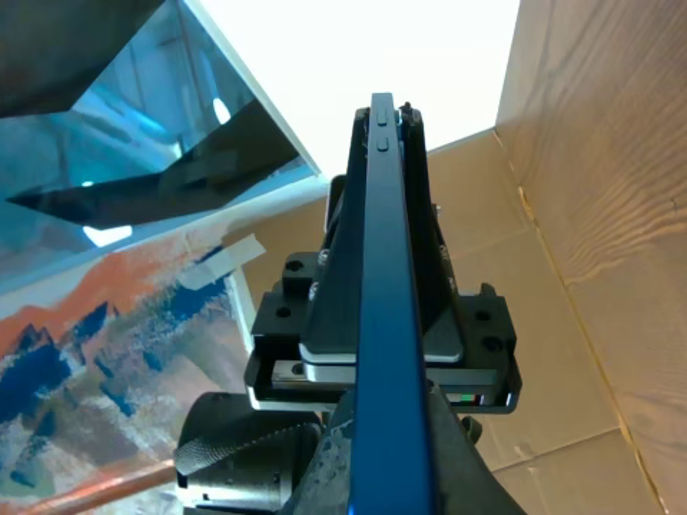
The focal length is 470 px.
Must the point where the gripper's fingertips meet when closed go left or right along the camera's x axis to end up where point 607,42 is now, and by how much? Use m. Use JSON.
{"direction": "right", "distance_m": 0.240}

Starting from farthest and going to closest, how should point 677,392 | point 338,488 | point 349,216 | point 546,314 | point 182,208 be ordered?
1. point 182,208
2. point 546,314
3. point 677,392
4. point 349,216
5. point 338,488

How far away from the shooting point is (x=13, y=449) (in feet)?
3.152

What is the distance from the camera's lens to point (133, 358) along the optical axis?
951 millimetres

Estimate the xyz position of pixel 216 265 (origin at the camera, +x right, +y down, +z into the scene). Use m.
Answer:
(-0.250, 0.015, 0.948)

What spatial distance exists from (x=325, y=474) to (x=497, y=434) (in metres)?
0.854

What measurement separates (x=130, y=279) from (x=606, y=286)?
874 mm

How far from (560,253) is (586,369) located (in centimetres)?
21.4

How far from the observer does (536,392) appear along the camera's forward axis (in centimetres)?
81.0

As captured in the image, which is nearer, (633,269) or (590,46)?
(590,46)

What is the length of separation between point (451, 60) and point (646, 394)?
0.554 metres

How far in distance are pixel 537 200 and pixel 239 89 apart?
0.523 m

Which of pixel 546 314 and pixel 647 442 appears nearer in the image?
pixel 647 442

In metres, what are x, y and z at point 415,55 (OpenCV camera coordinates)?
(0.100, -0.278, 0.628)

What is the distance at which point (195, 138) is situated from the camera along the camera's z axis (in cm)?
71.7

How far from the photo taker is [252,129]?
736 millimetres

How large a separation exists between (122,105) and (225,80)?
0.133 metres

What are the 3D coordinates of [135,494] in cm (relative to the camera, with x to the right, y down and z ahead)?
(-39.5, 45.2, 91.4)

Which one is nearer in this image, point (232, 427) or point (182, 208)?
point (232, 427)

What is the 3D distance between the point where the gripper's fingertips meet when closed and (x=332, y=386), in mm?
60

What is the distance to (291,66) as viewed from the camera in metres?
0.595

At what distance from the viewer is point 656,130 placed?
39.0cm

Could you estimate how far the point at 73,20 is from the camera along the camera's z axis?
1.574 feet

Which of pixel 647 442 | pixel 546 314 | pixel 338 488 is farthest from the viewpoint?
pixel 546 314

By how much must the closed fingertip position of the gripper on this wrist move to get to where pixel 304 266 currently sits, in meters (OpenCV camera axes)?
(-0.023, -0.030, 0.101)

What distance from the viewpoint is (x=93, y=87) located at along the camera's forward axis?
1.870 feet

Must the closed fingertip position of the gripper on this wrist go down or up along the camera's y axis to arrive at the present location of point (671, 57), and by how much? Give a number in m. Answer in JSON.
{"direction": "up", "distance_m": 0.189}
